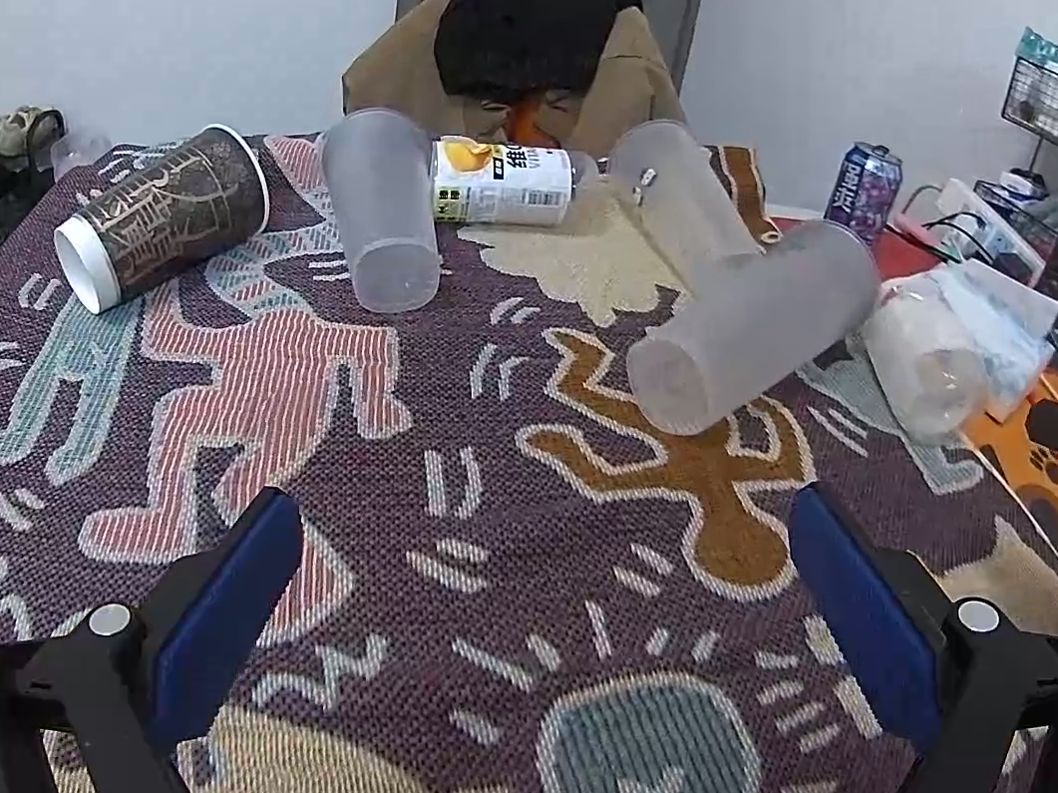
<question>If you rotated the image a full 360 degrees, which side of the brown paper cup at pixel (201, 199) would the frosted translucent cup at pixel (373, 155) be on, right or left?</question>
<answer>Right.</answer>
<question>For which would a laser rangefinder at the camera measure a shorter light flight time: the brown paper cup at pixel (201, 199) or the purple can at pixel (861, 203)?</question>
<answer>The brown paper cup.</answer>
<question>If the brown paper cup at pixel (201, 199) and the purple can at pixel (861, 203) were packed in a box in reverse order from how the photo shows them, which side would the brown paper cup at pixel (201, 199) be on, right or left?</question>
<answer>Right.</answer>
